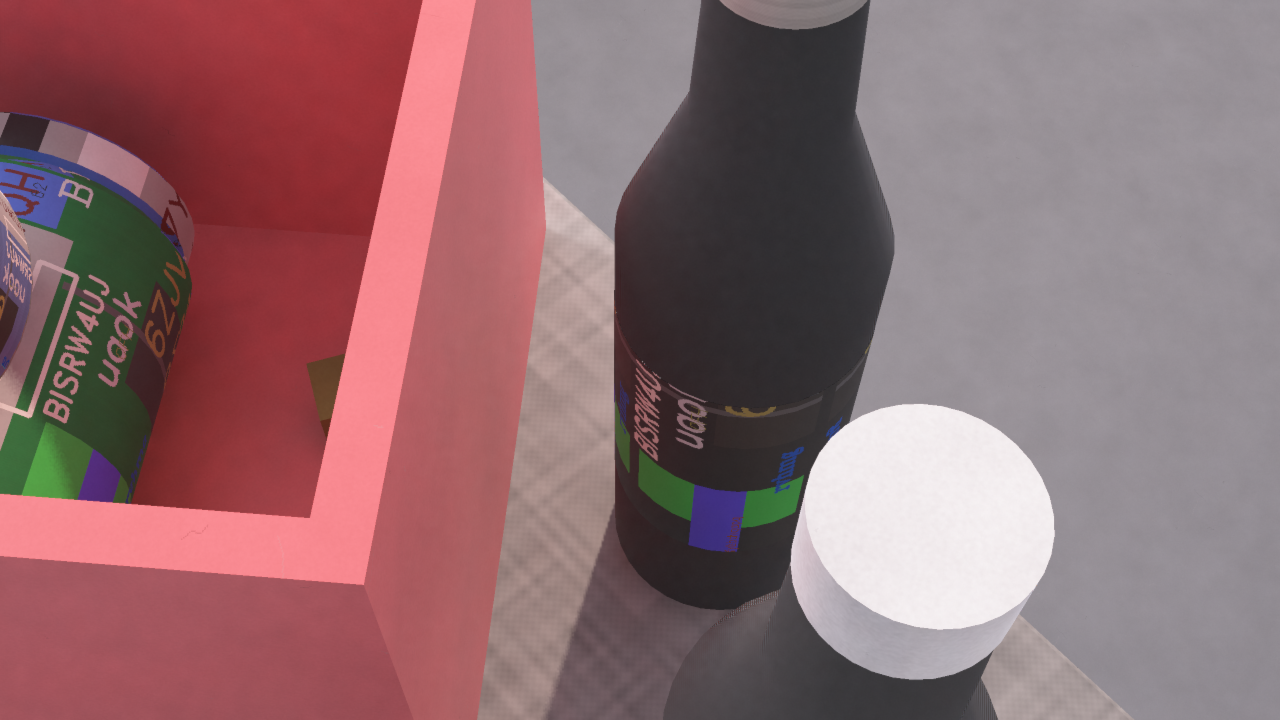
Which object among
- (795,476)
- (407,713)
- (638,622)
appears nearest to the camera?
(407,713)

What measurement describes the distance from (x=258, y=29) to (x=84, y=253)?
0.253ft

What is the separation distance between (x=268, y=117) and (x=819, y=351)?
20.7cm

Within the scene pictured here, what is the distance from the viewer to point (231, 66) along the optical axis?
0.415m

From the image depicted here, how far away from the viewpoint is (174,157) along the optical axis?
452 mm

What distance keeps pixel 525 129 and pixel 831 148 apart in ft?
0.505

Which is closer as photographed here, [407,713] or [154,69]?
[407,713]

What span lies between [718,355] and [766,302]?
0.059 feet

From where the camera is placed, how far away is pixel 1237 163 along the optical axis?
159.8 cm

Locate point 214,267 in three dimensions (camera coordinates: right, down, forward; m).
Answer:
(-0.137, -0.030, 0.472)

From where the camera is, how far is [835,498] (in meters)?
0.178

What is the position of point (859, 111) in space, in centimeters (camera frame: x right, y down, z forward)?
(24.4, -27.6, 163.0)

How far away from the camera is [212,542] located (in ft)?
0.787

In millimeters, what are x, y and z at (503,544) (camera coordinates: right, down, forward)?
(-40, 54, 426)

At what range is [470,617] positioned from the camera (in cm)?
36.9

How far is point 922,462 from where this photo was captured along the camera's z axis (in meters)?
0.180

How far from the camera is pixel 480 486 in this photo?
37.0 centimetres

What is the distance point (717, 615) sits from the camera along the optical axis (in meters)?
0.415

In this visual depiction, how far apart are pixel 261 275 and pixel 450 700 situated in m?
0.182

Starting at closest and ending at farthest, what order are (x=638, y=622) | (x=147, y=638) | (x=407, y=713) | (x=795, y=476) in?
(x=147, y=638), (x=407, y=713), (x=795, y=476), (x=638, y=622)

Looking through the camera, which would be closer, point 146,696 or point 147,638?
point 147,638

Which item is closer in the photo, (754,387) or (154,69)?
(754,387)

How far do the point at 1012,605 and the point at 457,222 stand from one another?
0.165 m
